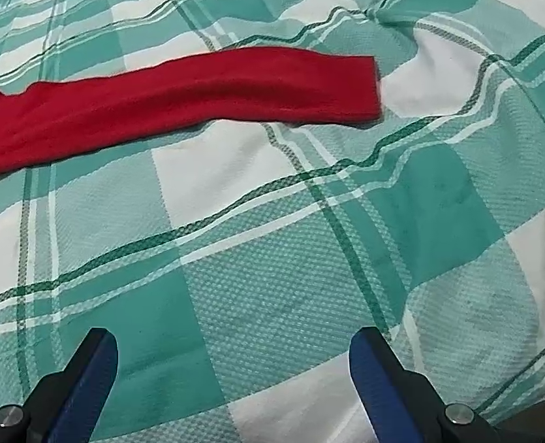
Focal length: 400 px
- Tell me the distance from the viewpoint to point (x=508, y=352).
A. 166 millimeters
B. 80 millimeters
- A. 166 millimeters
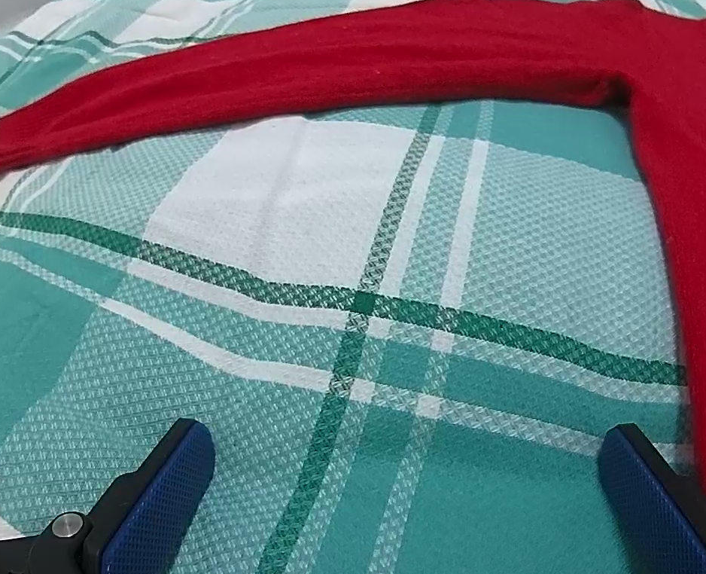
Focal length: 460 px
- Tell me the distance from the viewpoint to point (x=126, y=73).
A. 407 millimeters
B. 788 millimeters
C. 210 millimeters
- C. 210 millimeters
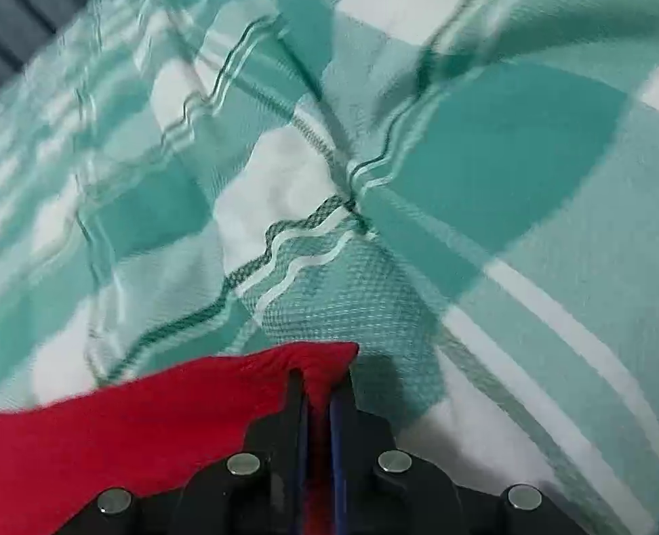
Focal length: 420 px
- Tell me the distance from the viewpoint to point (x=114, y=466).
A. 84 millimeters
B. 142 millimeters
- B. 142 millimeters
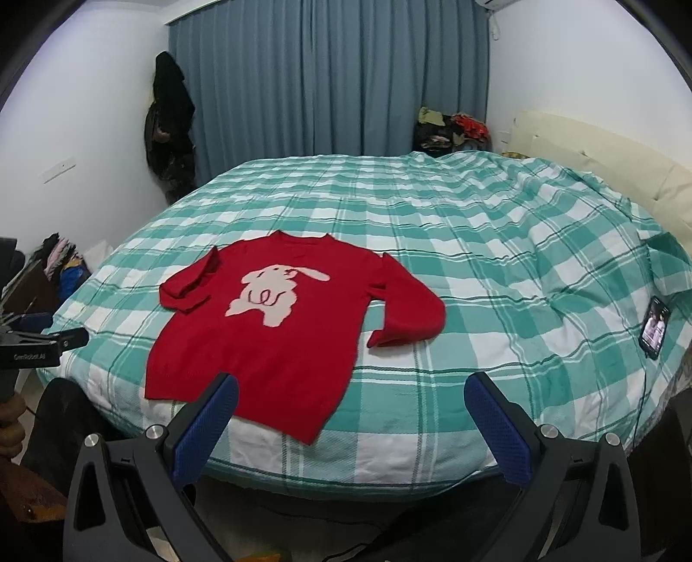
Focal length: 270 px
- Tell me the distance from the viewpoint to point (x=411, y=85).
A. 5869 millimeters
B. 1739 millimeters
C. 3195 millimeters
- B. 1739 millimeters
